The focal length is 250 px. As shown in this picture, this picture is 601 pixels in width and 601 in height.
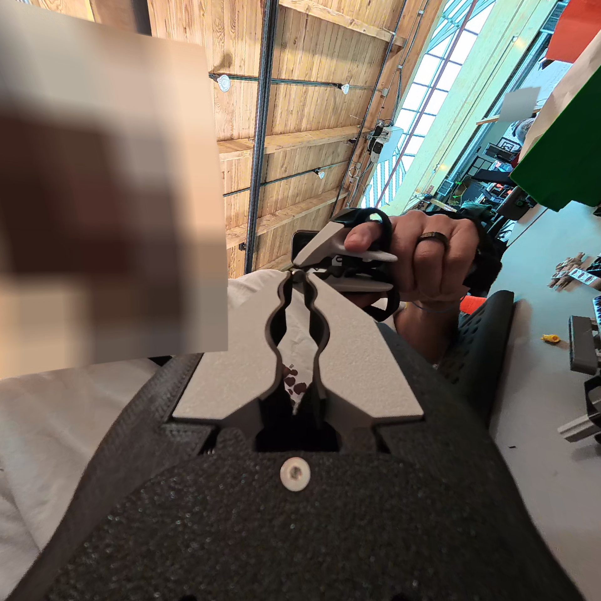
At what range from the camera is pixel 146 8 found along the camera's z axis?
50.54 inches

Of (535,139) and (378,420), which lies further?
(535,139)

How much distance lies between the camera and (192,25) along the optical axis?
2.088 m

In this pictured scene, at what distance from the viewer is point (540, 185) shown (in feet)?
1.062

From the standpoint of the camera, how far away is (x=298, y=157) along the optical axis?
404.3 cm

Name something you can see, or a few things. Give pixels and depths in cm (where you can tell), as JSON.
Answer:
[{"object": "grey part-built model", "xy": [585, 351], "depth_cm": 12.6}, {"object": "ring", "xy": [431, 236]}]

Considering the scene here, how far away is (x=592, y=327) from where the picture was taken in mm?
146

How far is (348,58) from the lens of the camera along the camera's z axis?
3571 millimetres

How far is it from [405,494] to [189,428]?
4.9 cm

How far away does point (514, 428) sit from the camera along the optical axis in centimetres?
17.3

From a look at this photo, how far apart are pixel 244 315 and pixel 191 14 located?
314.5 cm

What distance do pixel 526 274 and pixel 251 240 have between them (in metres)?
3.717

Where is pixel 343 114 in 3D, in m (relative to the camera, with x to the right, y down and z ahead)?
(0.725, -3.106, 4.216)

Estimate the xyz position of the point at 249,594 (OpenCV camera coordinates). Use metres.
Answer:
(-0.007, 0.043, 0.037)

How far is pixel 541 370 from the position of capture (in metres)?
0.190

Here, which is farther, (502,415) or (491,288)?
(491,288)

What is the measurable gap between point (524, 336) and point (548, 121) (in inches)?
10.73

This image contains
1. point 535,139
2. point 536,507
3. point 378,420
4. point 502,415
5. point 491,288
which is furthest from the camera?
point 491,288
